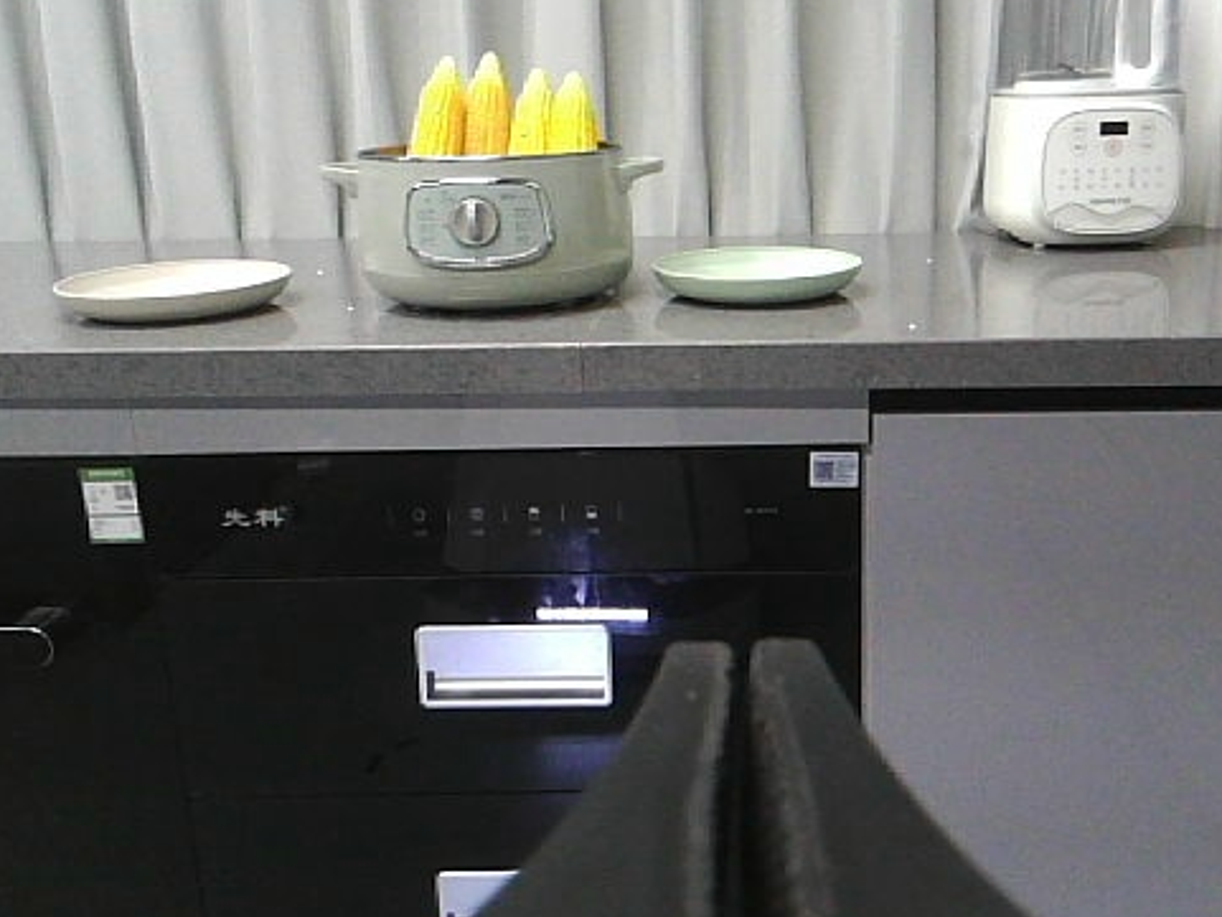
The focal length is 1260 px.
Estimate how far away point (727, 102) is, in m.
1.558
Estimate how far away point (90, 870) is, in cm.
112.5
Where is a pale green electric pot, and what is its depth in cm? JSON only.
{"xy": [478, 232], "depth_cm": 103.1}
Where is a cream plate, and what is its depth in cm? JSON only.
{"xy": [174, 290], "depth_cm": 116.7}
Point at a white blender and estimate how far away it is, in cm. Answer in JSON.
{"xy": [1088, 80], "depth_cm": 137.8}
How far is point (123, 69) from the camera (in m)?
1.561
